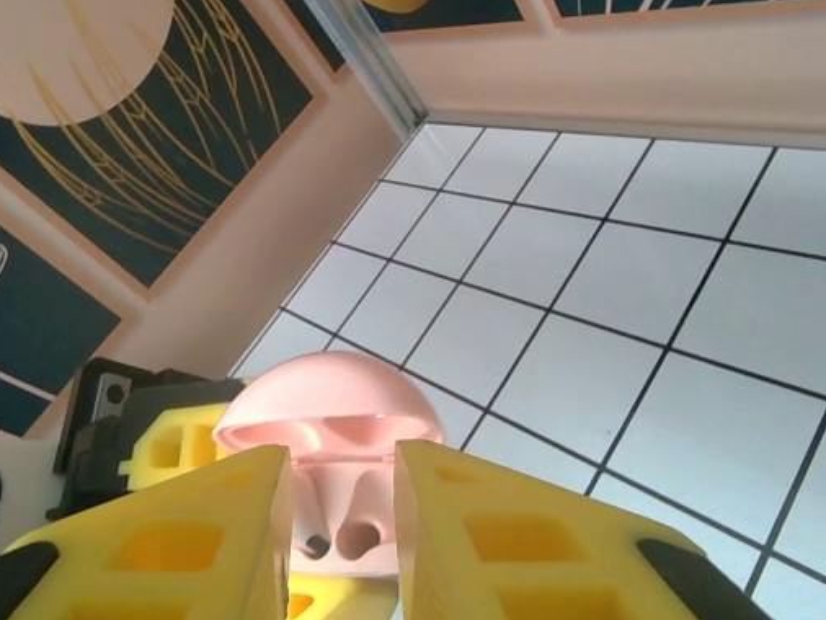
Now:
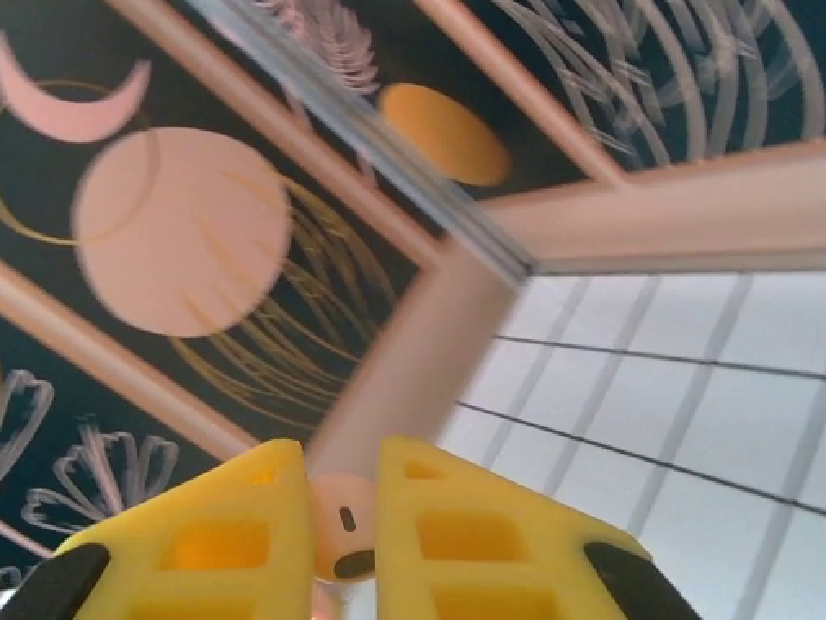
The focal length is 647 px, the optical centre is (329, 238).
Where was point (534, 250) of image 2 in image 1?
[429, 98]
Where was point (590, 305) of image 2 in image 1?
[481, 156]
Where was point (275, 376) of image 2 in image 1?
[134, 186]
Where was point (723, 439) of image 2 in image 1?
[608, 290]
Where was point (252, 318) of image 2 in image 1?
[114, 115]
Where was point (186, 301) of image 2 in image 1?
[35, 78]
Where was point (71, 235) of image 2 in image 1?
out of view
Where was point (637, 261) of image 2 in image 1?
[538, 118]
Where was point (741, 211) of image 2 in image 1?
[662, 74]
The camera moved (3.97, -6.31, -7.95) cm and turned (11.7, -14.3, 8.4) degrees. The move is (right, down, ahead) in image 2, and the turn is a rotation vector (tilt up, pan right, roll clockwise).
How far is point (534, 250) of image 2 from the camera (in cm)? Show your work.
Match in image 1: (429, 98)
Lens distortion: small
With the camera's turn undone = (429, 98) rotated by (-11.7, 14.3, -8.4) degrees = (586, 202)
Disparity in x = 586 - 534 = 52 px
Pixels from centre = 586 - 329 = 257 px
Depth = (focal length * move right - pixels from centre * move ahead) / disparity = (647 * 3.97 - 257 * (-7.95)) / 52 = (2568.59 - (-2043.15)) / 52 = 4611.74 / 52 = 88.7 cm
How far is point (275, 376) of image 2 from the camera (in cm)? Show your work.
Match in image 1: (134, 186)
Lens distortion: small
With the camera's turn undone = (134, 186) rotated by (-11.7, 14.3, -8.4) degrees = (305, 335)
Disparity in y = 335 - 376 = -41 px
Pixels from centre = 335 - 238 = 97 px
Depth = (focal length * move down - pixels from centre * move ahead) / disparity = (647 * (-6.31) - 97 * (-7.95)) / (-41) = (-4082.57 - (-771.15)) / (-41) = -3311.42 / (-41) = 80.8 cm
